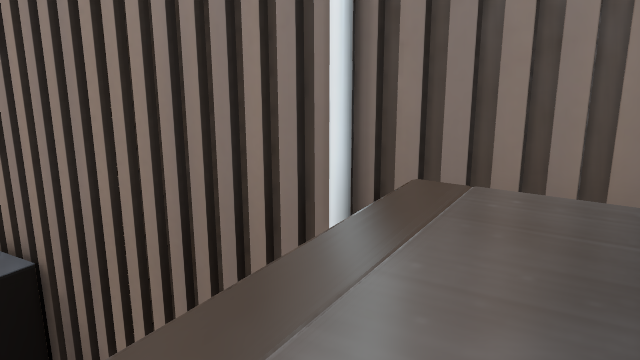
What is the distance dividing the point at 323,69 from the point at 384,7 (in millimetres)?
77

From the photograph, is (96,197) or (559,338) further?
(96,197)

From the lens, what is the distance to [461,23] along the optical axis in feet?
1.358

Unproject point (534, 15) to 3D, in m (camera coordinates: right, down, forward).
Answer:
(0.158, -0.121, 0.386)

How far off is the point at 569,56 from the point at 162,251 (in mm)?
511

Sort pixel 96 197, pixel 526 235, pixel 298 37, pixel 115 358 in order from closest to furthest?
pixel 115 358
pixel 526 235
pixel 298 37
pixel 96 197

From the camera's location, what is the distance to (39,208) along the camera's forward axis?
787mm

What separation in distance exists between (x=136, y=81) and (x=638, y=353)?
1.933ft

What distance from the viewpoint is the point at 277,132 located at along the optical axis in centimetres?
54.7

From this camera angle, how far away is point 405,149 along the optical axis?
1.514ft

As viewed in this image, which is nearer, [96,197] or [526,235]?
[526,235]

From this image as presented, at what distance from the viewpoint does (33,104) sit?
2.411ft

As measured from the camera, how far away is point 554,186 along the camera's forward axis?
1.327ft

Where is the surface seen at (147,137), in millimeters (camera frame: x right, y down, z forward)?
(-207, -51, 629)

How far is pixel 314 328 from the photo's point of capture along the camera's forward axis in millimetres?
149

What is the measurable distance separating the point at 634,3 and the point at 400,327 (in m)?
0.322

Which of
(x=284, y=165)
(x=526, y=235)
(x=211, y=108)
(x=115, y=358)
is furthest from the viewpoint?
(x=211, y=108)

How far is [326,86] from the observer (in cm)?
48.8

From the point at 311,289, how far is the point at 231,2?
1.418 feet

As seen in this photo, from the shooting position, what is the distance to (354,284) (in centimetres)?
17.7

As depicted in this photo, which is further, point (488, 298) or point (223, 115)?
point (223, 115)

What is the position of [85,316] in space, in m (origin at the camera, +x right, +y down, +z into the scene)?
(-0.350, 0.204, 0.784)

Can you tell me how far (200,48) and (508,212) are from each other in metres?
0.413
